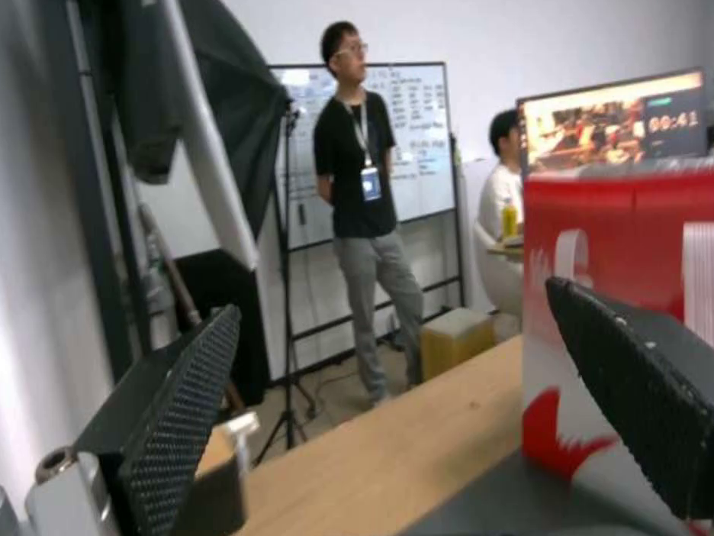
### dist the spot at pixel (90, 402) to the spot at pixel (249, 326) in metres?
about 1.86 m

### What's the depth to the spot at pixel (466, 40) in metres?
about 3.14 m

### Quick one: depth of the spot at pixel (90, 402) in metres?
about 0.65 m

### What's the distance from my viewpoint to the spot at pixel (544, 501) in metres?
about 0.46 m

